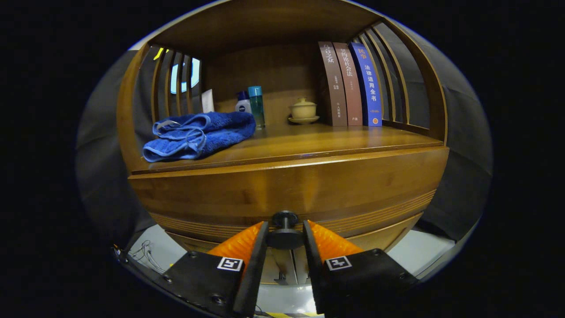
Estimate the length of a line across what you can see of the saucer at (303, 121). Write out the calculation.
Physical size ≈ 7.6 cm
Edge pixels: (290, 121), (318, 119)
Size in the image = √((318 - 290)² + (121 - 119)²) = 28 px
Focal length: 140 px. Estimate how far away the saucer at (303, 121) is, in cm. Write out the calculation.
Depth = focal length · physical size / size in the image = 140 · 7.6 / 28 = 38.0 cm
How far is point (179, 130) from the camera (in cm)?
18.6
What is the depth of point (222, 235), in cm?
15.3
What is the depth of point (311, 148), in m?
0.147
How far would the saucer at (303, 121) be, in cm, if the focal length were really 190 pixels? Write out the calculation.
Depth = focal length · physical size / size in the image = 190 · 7.6 / 28 = 51.6 cm
